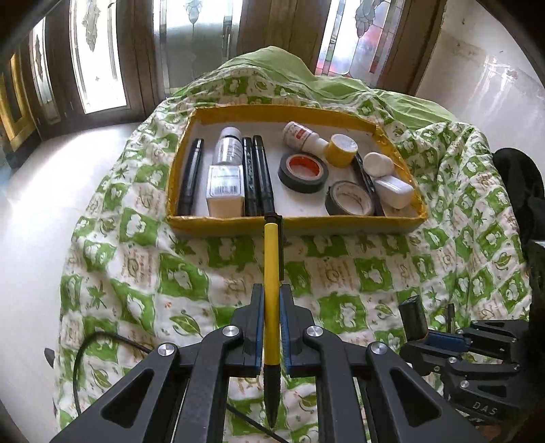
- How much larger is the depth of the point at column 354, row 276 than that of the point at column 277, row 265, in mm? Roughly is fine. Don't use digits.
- seventy-two millimetres
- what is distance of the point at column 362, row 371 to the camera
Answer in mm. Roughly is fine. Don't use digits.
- sixty-two millimetres
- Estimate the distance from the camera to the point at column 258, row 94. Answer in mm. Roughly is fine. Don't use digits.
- three hundred six millimetres
